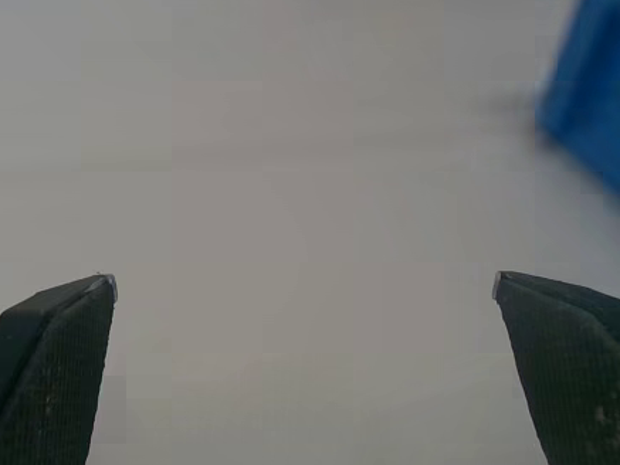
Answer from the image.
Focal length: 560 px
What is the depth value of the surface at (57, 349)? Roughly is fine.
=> 72 mm
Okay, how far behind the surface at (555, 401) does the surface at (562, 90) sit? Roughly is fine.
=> 202 mm
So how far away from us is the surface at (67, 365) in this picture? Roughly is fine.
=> 75 mm
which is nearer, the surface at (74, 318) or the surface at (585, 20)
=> the surface at (74, 318)
